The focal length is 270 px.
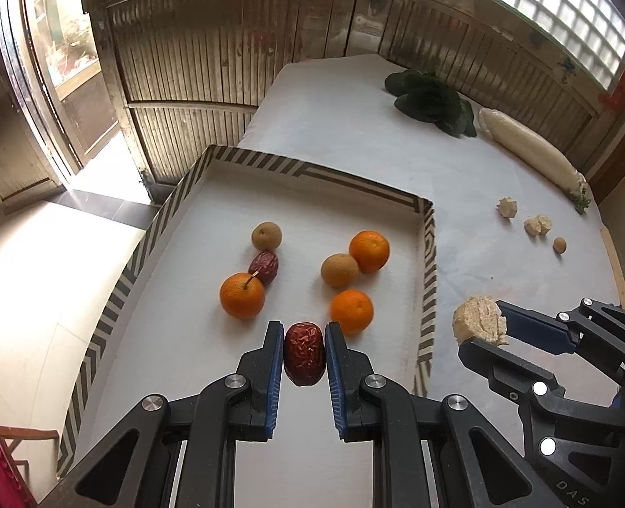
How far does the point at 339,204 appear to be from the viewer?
10.20 inches

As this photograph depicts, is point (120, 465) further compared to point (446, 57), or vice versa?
point (446, 57)

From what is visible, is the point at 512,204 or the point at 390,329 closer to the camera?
the point at 390,329

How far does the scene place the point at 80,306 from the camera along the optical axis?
0.868 m

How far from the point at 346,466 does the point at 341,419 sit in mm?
128

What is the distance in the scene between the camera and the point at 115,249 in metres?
1.041

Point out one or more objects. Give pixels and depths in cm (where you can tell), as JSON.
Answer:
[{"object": "small round brown fruit", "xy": [560, 245]}, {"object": "stem", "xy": [251, 277], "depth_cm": 17.6}, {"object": "white-covered desk", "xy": [350, 111], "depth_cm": 36.7}, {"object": "wrinkled red date", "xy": [304, 354], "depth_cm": 10.9}, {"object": "brown longan", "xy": [266, 235], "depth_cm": 20.8}, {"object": "long white wrapped vegetable", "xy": [531, 149]}]

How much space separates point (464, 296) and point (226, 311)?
0.698 ft

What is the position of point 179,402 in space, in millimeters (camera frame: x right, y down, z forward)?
(-42, 47, 69)

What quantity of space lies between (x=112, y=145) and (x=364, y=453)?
6.949 ft

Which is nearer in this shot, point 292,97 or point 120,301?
point 120,301

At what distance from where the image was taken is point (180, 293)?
195 mm

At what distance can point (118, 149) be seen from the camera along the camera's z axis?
1393 millimetres

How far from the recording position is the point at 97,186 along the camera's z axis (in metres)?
1.217

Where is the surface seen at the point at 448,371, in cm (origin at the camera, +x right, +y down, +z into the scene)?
(11.5, 9.6, 19.1)

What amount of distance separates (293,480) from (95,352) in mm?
164

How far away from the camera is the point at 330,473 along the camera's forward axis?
0.142 meters

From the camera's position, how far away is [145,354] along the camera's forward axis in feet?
0.542
